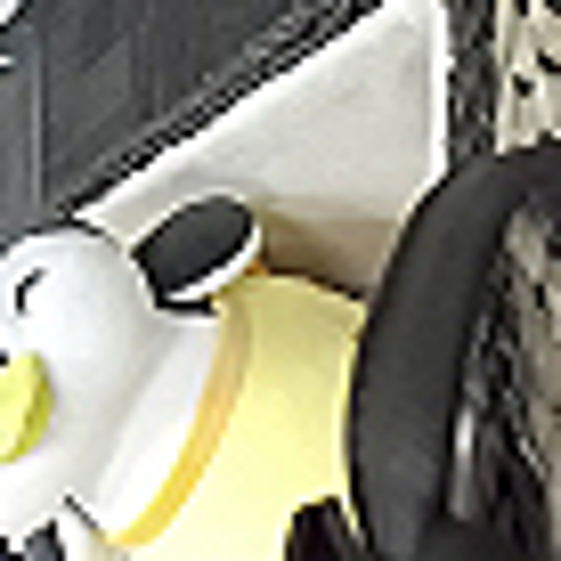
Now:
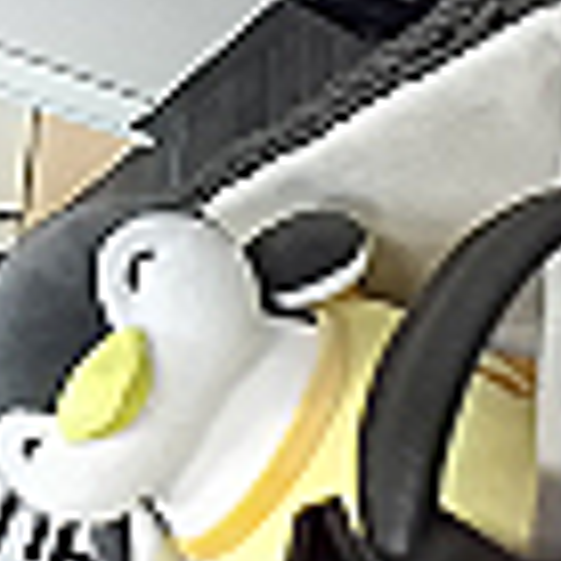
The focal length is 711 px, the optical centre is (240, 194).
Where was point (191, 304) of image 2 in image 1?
[87, 319]
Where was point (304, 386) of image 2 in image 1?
[205, 380]
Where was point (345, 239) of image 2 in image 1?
[232, 231]
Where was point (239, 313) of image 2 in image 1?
[133, 323]
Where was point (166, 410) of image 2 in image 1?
[71, 427]
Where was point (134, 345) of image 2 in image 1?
[30, 371]
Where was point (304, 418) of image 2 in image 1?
[207, 410]
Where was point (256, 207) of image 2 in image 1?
[151, 199]
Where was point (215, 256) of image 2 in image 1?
[103, 269]
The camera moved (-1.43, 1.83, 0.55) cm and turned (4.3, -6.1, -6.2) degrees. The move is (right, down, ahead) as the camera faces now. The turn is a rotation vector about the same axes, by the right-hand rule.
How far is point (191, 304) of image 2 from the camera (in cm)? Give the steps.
In image 1: (87, 319)
Lens distortion: small
Corrected for the turn = (87, 319) rotated by (-4.3, 6.1, 6.2) degrees = (148, 359)
Parallax in y = 359 - 304 = 55 px
Pixels from centre = 359 - 194 = 165 px
Depth = (focal length * move down - pixels from centre * move ahead) / parallax = (711 * 1.83 - 165 * 0.55) / 55 = (1301.13 - 90.75) / 55 = 1210.38 / 55 = 22.0 cm
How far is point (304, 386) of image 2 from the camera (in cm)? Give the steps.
In image 1: (205, 380)
Lens distortion: small
Corrected for the turn = (205, 380) rotated by (-4.3, 6.1, 6.2) degrees = (257, 437)
Parallax in y = 437 - 386 = 51 px
Pixels from centre = 437 - 194 = 243 px
Depth = (focal length * move down - pixels from centre * move ahead) / parallax = (711 * 1.83 - 243 * 0.55) / 51 = (1301.13 - 133.65) / 51 = 1167.48 / 51 = 22.9 cm
